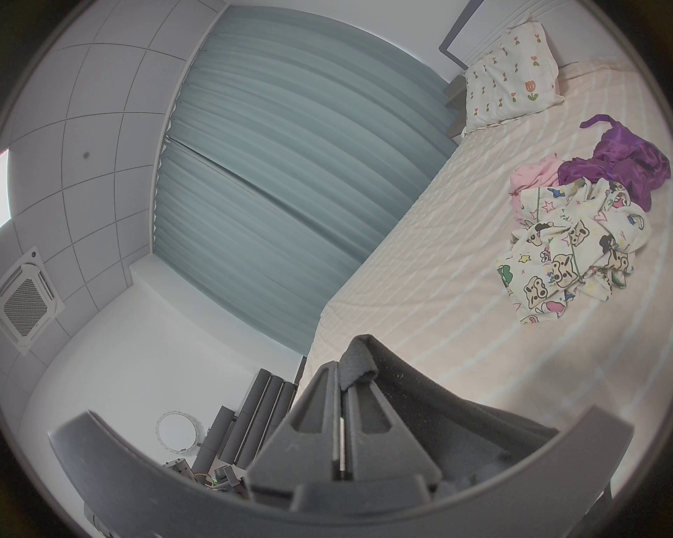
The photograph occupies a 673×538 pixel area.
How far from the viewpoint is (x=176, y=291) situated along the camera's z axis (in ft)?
6.464

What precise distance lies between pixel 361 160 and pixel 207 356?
2800mm

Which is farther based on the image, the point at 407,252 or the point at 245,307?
the point at 245,307

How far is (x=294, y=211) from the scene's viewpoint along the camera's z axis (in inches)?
59.27

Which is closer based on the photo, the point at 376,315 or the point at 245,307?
the point at 376,315

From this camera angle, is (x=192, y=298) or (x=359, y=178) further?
(x=192, y=298)

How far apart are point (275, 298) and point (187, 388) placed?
1.603 m

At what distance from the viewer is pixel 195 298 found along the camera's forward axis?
6.887 feet

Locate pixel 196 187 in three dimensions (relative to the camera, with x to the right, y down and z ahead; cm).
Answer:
(-144.9, -85.4, 149.4)

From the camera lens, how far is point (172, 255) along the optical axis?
1.989 metres

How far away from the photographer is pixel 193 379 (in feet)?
5.410

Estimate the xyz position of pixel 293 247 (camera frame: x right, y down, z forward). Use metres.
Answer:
(-0.397, -0.208, 1.676)

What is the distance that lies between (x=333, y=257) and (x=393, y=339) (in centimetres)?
120.6

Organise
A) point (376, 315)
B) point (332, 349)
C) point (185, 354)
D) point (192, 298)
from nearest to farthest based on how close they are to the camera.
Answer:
point (376, 315)
point (332, 349)
point (185, 354)
point (192, 298)

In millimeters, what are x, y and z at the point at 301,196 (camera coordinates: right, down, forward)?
(-286, -608, 1432)

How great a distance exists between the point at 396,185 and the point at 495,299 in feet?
4.033

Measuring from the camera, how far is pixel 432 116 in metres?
1.017

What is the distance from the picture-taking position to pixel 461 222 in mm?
517

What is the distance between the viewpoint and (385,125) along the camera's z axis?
1081 millimetres

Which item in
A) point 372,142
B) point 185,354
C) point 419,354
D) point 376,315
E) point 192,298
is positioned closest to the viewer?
point 419,354

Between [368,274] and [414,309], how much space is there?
0.557m

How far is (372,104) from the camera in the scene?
1015mm

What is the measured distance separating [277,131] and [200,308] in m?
2.274
